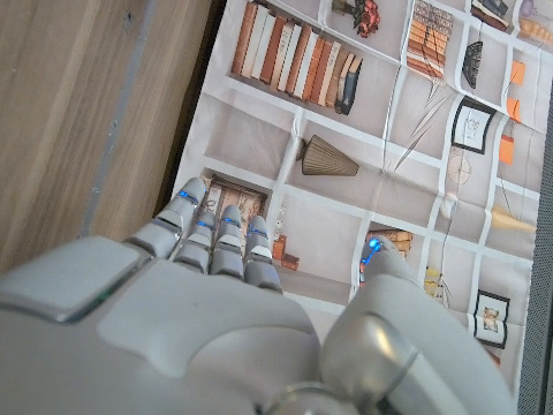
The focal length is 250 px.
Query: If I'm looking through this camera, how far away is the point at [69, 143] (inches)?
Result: The point at [69, 143] sits 7.7 inches from the camera.
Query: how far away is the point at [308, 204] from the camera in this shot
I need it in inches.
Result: From the lens, the point at [308, 204] is about 20.7 inches away.
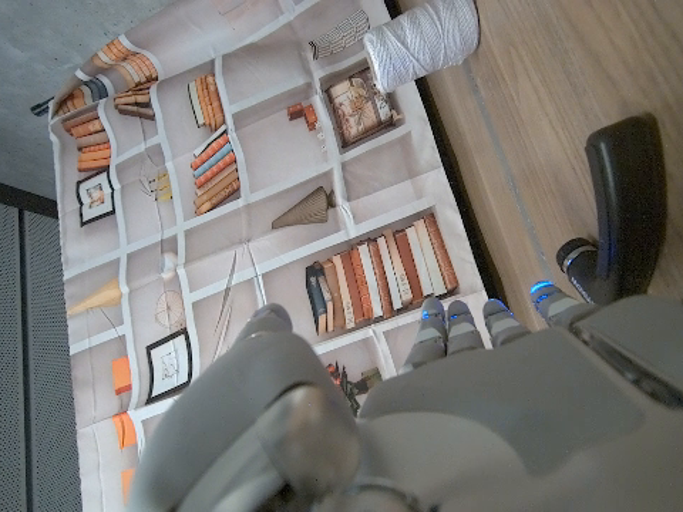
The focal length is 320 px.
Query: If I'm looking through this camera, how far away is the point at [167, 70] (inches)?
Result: The point at [167, 70] sits 32.6 inches from the camera.
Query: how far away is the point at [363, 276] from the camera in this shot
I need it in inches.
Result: From the lens, the point at [363, 276] is about 21.7 inches away.
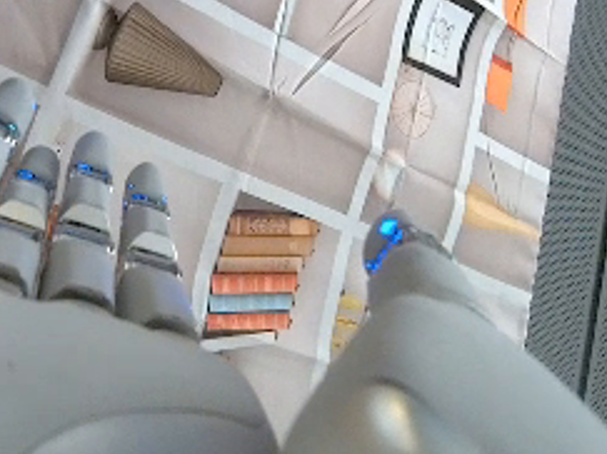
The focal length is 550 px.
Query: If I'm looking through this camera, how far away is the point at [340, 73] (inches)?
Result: The point at [340, 73] sits 25.3 inches from the camera.
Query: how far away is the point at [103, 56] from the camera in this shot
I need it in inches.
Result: From the lens, the point at [103, 56] is about 19.4 inches away.
